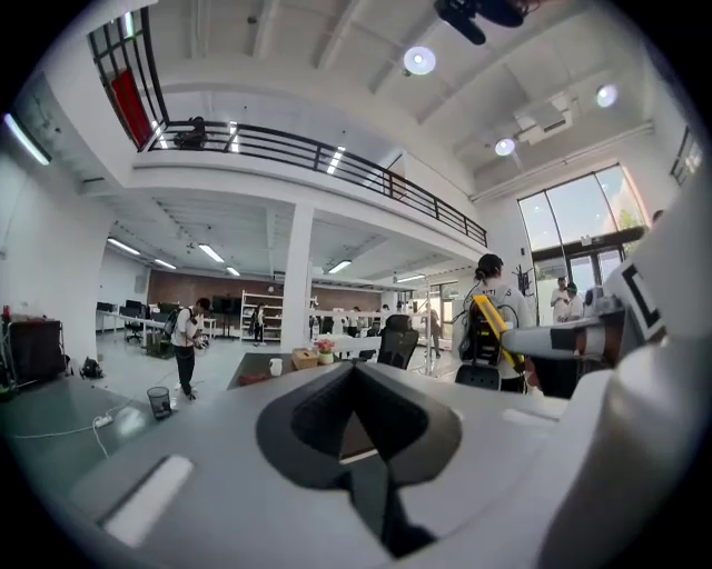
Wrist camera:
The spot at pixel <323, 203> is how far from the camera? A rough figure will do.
180 cm.
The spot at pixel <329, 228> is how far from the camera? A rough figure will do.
271 cm.
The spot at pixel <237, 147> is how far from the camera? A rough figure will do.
165 cm.
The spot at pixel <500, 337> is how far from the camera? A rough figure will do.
14 cm.
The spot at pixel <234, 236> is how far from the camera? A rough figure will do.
289 cm.
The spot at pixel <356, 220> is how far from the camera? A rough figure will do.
201 cm.
